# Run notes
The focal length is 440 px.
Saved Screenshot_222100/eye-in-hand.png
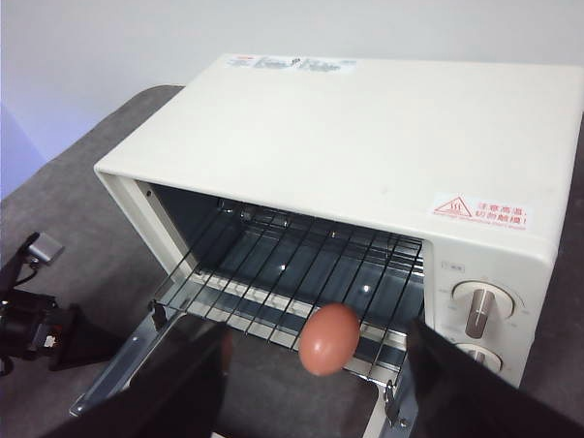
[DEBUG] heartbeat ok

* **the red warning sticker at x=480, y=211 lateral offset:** Right by 0.094 m
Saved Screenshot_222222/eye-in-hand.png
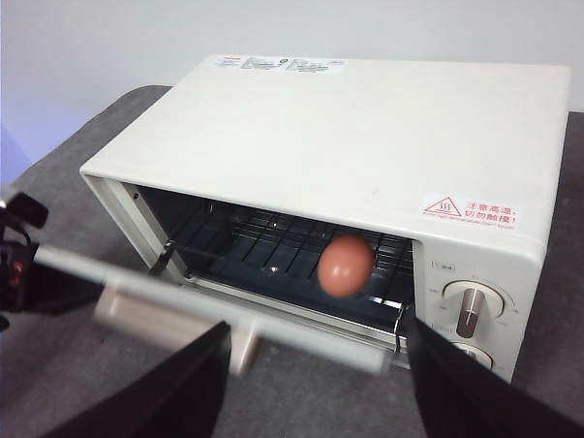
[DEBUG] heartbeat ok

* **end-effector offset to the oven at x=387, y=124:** Right by 0.053 m, up by 0.026 m, forward by 0.234 m
